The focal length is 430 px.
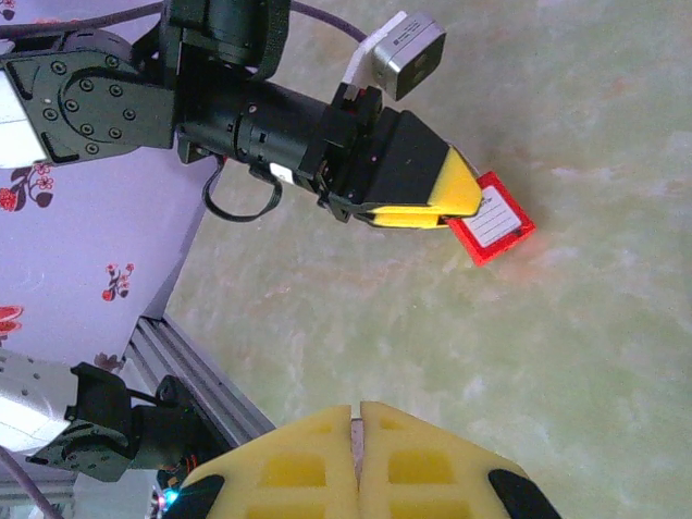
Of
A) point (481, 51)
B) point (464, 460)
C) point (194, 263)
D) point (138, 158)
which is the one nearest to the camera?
point (464, 460)

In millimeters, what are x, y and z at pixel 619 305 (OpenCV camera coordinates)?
(141, 24, 216)

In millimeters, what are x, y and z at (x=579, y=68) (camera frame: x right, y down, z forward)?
(154, -126, 276)

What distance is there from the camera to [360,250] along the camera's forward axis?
0.373 meters

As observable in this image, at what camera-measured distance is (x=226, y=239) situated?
0.577 metres

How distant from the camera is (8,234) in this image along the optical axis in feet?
1.950

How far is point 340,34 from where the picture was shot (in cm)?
53.4

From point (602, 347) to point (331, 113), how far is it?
0.616ft

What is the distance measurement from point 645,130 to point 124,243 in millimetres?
697

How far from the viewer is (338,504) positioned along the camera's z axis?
5.6 centimetres

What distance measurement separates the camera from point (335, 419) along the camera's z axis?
0.252ft

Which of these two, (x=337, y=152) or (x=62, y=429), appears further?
(x=62, y=429)

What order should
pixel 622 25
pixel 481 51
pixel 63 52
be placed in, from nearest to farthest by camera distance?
pixel 63 52 → pixel 622 25 → pixel 481 51

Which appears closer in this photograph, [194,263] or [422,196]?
[422,196]

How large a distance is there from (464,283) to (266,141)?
0.158m

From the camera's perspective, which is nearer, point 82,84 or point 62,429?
point 82,84

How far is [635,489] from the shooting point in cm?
18.8

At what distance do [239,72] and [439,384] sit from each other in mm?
236

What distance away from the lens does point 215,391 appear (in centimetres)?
48.2

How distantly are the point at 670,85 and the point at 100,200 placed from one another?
70.4 cm

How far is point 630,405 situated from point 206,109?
0.919ft

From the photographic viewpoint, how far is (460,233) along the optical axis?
267 millimetres

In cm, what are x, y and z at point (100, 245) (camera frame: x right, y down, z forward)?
(-38.8, -2.2, 66.7)
